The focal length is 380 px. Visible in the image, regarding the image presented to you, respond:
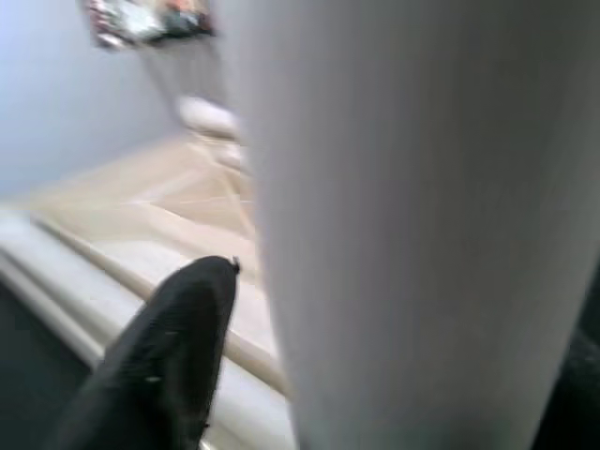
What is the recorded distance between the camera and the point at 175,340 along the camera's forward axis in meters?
0.067

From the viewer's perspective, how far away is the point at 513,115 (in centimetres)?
4.5

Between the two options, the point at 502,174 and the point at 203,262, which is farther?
the point at 203,262

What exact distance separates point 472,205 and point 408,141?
0.041 feet

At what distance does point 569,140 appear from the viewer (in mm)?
49

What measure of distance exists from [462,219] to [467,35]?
2.2 centimetres

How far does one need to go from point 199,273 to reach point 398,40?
0.204 ft

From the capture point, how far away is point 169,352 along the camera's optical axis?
6.6cm

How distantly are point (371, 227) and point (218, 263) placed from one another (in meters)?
0.049

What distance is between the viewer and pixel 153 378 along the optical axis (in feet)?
0.204

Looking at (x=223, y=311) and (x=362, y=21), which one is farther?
(x=223, y=311)

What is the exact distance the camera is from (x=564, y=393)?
0.060 meters

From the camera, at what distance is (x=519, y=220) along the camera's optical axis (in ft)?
0.169

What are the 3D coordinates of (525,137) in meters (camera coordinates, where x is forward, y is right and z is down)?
(0.047, 0.028, -0.010)

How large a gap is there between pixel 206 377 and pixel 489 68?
0.069 metres

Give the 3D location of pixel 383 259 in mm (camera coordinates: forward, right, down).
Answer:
(55, 12, 5)

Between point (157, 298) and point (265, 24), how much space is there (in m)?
0.053

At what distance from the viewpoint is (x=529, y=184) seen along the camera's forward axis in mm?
50

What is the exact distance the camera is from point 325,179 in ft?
0.181

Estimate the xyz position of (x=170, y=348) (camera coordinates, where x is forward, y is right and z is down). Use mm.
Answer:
(66, -22, 22)

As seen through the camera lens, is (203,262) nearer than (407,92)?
No
